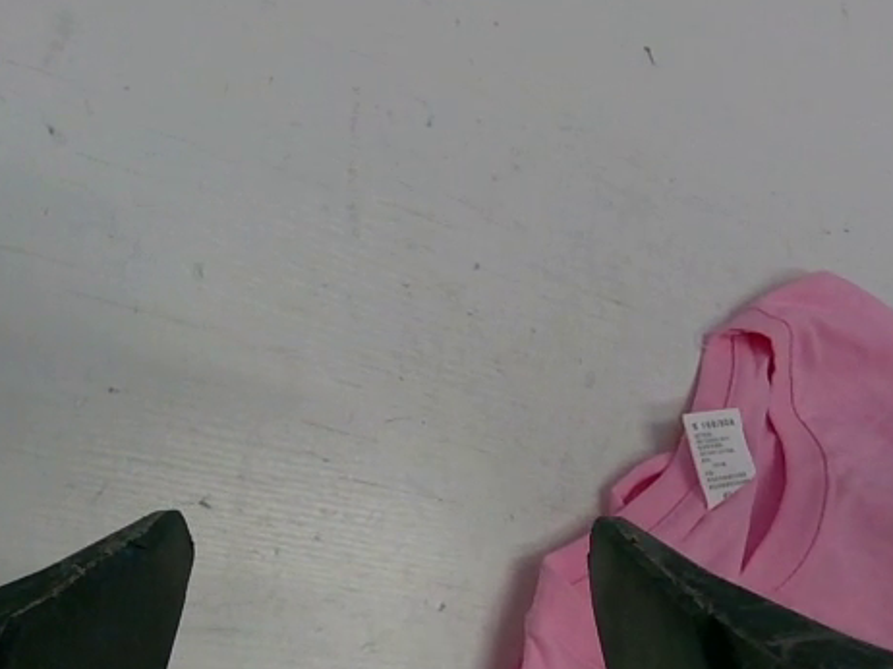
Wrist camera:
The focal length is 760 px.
How far away along the pointing direction is the pink cloth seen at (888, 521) from the gripper fingertips? Answer in millimeters. A rough figure will do.
Answer: 115 millimeters in the pointing direction.
Exercise: find the lateral displacement from the fingertips to the pink cloth. Answer in millimeters. A rough figure will do.
Answer: Should be 226 millimeters right.
